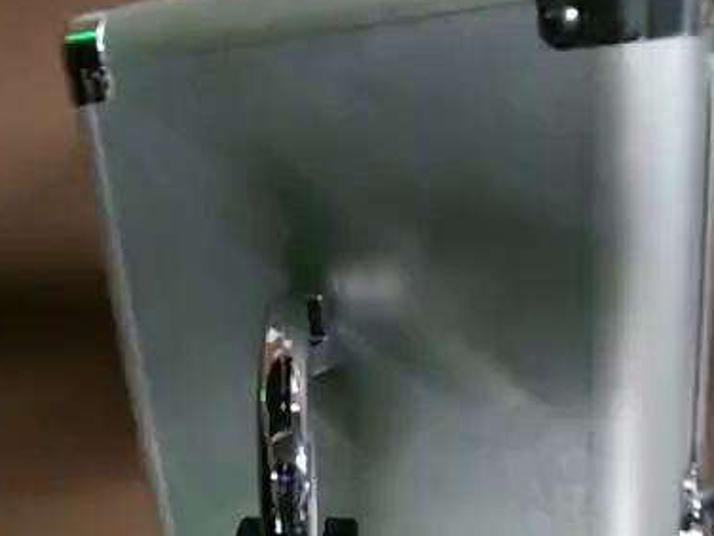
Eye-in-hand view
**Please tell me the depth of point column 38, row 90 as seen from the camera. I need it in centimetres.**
34.0 centimetres

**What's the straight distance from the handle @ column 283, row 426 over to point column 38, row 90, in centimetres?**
25.9 centimetres

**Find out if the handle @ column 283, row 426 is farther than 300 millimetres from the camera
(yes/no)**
no

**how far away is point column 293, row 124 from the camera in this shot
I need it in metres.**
0.164 metres

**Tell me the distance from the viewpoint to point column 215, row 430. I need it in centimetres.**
18.2 centimetres

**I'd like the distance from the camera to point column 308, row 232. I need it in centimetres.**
17.0 centimetres

